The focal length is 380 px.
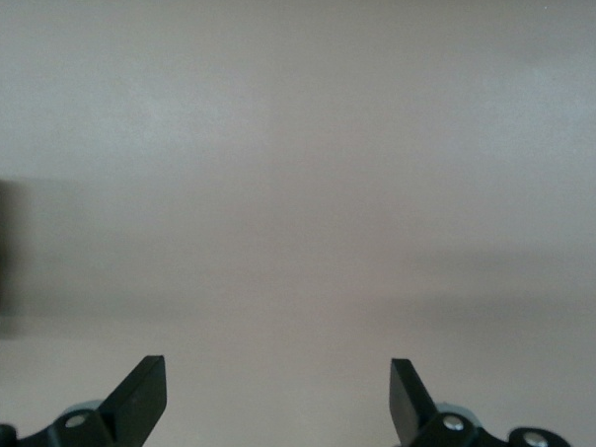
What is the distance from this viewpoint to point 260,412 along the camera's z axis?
2.001ft

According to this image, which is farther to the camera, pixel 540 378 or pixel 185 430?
pixel 185 430

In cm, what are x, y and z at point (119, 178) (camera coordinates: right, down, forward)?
(-26.4, -6.7, 57.1)

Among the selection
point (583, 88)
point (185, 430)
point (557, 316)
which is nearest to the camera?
point (583, 88)

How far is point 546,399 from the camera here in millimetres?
576

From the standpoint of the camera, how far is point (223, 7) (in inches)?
20.83

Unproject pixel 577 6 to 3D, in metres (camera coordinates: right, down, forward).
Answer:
(0.373, -0.289, 0.500)

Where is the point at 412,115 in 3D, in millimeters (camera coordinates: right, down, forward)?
(161, -151, 532)

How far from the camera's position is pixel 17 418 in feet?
2.086

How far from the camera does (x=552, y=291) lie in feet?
1.814

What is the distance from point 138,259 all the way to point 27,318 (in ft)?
0.697

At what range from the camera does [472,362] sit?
576 millimetres

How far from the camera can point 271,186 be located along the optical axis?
1.832ft

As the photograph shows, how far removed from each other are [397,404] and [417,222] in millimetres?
443

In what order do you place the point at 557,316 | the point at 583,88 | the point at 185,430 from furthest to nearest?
the point at 185,430 > the point at 557,316 > the point at 583,88

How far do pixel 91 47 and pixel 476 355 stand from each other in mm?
726

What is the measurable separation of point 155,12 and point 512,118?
0.520 m

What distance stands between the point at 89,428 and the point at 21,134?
0.614 m

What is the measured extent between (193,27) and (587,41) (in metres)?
0.537

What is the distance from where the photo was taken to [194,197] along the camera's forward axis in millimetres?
568

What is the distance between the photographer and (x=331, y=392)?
59.8cm
